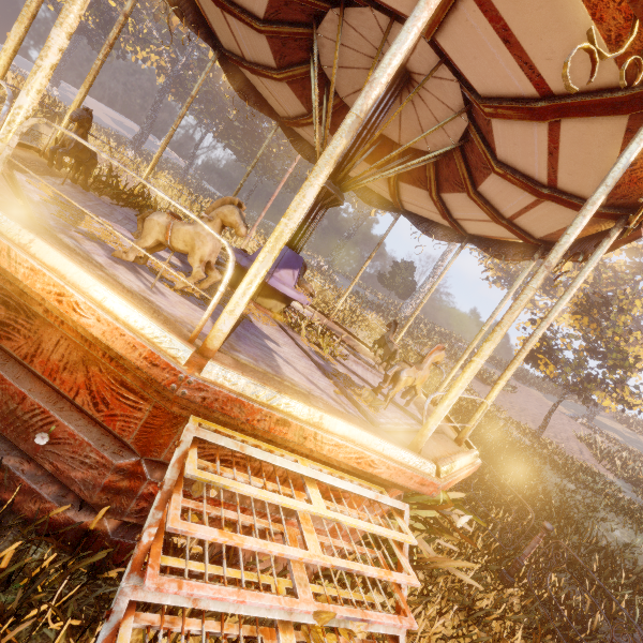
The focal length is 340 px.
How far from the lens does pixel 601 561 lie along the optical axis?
7314 millimetres

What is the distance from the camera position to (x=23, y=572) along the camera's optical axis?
2169 millimetres

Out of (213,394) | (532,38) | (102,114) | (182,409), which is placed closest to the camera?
(213,394)

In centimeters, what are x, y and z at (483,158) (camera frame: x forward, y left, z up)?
(500, -237, 238)

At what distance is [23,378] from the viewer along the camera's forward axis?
245 centimetres

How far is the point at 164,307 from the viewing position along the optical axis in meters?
2.72

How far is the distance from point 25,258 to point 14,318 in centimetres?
82

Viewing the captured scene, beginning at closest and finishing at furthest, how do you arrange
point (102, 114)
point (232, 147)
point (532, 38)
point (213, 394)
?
1. point (213, 394)
2. point (532, 38)
3. point (232, 147)
4. point (102, 114)

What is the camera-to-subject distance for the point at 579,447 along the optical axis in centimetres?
1878

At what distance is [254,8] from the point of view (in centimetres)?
474

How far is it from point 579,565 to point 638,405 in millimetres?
11212

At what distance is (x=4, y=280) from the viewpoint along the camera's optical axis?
2.23 meters

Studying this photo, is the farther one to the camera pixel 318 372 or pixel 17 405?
pixel 318 372

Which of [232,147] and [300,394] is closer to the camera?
[300,394]

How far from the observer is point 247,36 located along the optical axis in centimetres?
551

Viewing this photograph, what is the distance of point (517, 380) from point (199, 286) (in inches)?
1562

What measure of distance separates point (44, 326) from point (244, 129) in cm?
4320

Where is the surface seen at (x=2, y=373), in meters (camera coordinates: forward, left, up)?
(2.43, 2.27, -0.37)

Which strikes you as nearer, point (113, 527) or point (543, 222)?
point (113, 527)

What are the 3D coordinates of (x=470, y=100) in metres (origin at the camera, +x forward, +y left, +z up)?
(4.18, -1.82, 2.70)

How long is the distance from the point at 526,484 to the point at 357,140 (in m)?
9.22

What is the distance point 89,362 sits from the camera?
2.34 m

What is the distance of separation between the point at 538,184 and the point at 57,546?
599 cm
